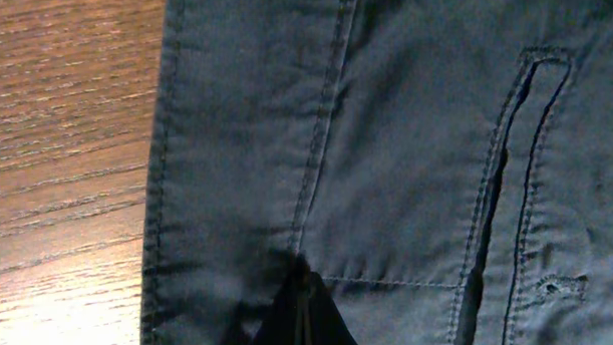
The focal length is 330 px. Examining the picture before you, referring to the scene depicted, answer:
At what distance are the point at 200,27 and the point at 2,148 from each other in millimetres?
62

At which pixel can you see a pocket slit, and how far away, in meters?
[517, 143], 0.109 meters

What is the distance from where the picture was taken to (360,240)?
0.107 meters

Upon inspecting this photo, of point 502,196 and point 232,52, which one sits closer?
point 232,52

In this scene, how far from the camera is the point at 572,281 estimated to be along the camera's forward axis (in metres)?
0.121

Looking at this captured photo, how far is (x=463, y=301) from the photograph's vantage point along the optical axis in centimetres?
11.6

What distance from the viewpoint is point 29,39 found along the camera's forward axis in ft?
0.270

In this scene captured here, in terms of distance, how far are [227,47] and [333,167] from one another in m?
0.046

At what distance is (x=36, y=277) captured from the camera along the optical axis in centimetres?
9.4

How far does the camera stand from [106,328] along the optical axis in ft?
0.327

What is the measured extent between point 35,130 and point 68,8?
0.033m

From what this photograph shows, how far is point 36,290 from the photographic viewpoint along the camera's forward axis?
0.094 meters

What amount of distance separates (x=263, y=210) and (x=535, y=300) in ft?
0.352

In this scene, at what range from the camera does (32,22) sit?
82mm

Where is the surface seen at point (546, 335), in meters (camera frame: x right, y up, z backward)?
(0.093, -0.063, -0.124)

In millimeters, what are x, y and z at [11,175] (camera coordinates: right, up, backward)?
(-80, -1, -88)
